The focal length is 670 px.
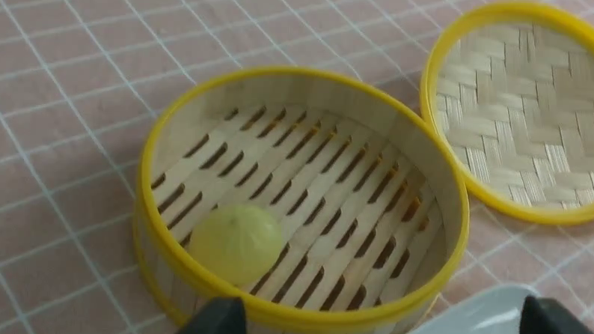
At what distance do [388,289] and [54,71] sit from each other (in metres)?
0.297

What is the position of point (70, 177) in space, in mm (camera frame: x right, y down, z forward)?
(-148, 7, 461)

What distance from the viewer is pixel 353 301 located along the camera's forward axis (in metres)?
0.416

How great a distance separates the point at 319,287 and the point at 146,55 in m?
0.255

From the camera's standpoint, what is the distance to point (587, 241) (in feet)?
1.729

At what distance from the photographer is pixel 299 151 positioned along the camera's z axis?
0.487 m

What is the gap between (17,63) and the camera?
0.520 metres

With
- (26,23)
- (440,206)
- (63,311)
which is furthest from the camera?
(26,23)

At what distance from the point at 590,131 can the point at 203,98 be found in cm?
35.4

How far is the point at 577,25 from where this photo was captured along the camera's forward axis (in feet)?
2.031

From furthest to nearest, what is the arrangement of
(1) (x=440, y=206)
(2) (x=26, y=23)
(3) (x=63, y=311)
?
(2) (x=26, y=23) > (1) (x=440, y=206) > (3) (x=63, y=311)

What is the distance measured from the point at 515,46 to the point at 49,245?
43.0cm

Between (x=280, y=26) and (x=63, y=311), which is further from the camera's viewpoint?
(x=280, y=26)

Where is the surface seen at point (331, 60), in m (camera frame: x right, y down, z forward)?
(0.031, -0.096, 0.607)

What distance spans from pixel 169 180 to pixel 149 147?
0.039 m

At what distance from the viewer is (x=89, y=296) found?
40.9 centimetres

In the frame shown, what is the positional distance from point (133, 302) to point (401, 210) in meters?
0.184

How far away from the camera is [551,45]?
62.2cm

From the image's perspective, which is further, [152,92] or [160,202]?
[152,92]

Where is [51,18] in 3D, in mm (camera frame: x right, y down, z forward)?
(-194, -118, 560)

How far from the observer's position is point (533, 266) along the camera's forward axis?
0.497 metres

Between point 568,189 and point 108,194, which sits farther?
point 568,189

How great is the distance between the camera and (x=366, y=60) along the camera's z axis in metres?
0.618
